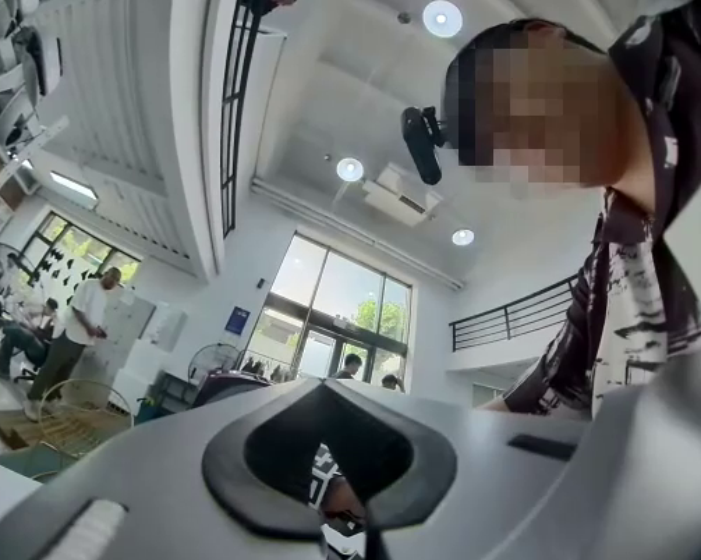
dist the spot at (385, 191) to the spot at (449, 365) (feet): 14.7
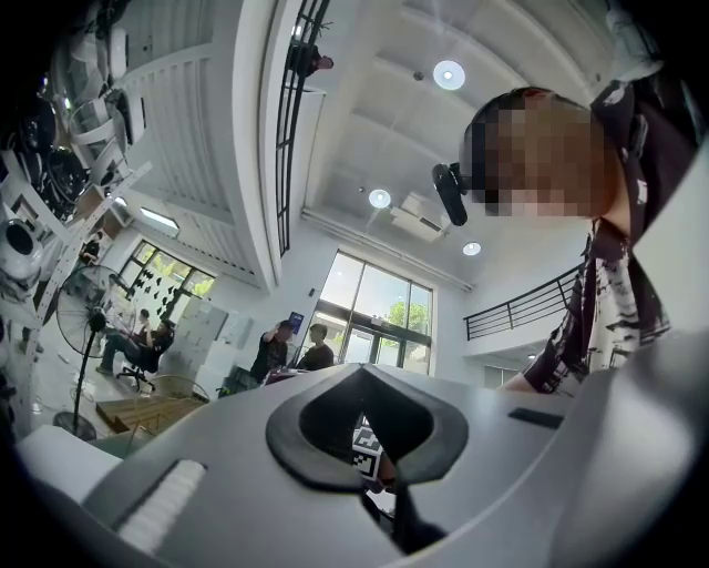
dist the spot at (339, 176) to the spot at (280, 156) (feet): 9.1
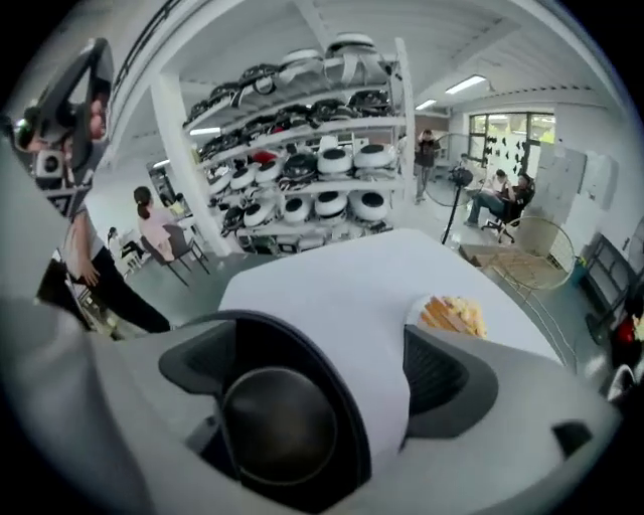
dist the spot at (195, 200) to the spot at (263, 171) (feet): 3.0
